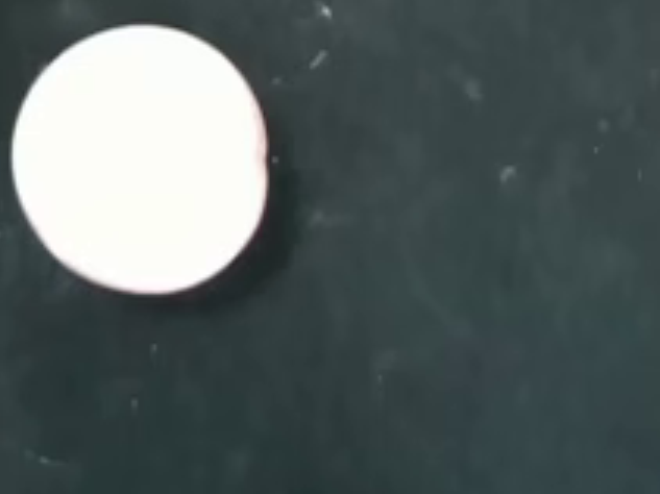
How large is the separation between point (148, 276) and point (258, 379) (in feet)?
0.15

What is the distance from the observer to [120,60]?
9.71 inches

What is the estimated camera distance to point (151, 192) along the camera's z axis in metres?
0.25

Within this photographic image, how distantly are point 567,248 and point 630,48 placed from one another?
0.07m

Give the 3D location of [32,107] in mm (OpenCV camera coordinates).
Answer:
(-74, -35, 245)

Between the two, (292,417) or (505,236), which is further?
(505,236)

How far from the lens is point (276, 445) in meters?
0.28

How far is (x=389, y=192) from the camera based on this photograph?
0.972 feet

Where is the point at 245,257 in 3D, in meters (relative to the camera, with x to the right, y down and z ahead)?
(-0.024, 0.003, 0.283)

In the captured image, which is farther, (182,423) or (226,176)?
(182,423)

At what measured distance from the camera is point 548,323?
0.984ft

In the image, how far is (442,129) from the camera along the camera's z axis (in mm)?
304

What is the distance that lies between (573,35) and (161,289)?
0.16 meters

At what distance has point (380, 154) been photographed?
298 mm

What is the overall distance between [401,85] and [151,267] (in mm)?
100

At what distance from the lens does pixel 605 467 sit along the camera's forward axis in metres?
0.29

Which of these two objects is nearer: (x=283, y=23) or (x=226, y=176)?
(x=226, y=176)
